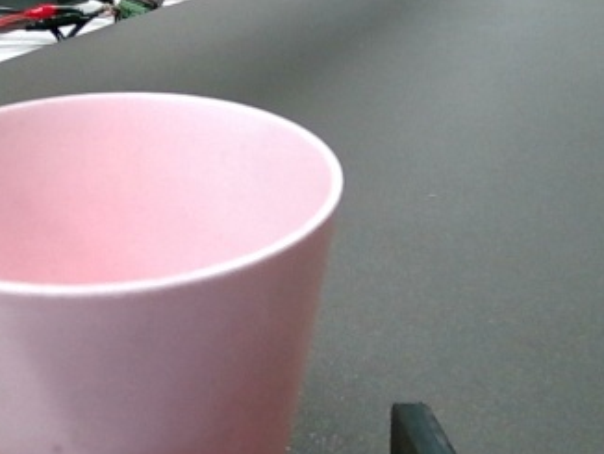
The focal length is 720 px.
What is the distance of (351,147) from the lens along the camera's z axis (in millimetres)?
354

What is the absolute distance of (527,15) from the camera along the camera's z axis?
0.662 meters

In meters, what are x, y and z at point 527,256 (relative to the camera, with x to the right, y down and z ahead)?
(0.080, 0.010, 0.266)

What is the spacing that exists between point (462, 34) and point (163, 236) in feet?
1.594

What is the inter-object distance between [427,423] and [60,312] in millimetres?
85

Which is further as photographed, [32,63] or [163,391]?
[32,63]

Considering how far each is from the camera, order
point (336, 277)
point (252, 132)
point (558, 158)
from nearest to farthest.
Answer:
point (252, 132)
point (336, 277)
point (558, 158)

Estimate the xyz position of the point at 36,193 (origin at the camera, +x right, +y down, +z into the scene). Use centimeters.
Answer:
(-5.3, -0.7, 13.9)

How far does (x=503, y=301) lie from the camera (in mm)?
239

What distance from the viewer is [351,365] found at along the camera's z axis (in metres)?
0.205

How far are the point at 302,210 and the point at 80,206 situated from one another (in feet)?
0.159

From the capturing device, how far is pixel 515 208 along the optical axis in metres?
0.300

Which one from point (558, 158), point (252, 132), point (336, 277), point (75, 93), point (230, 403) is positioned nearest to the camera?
point (230, 403)

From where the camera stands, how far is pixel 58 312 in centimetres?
8.3

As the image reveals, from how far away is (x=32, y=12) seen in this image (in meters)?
0.542

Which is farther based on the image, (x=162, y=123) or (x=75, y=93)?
(x=75, y=93)

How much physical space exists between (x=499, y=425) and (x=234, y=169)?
98 millimetres

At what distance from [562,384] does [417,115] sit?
22.1cm

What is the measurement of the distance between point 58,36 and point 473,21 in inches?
13.87

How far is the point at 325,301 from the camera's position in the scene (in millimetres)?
232

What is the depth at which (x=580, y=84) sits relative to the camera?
0.467 m

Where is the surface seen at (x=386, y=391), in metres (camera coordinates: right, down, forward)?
(0.022, 0.043, 0.196)

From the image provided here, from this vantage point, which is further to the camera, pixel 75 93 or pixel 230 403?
pixel 75 93
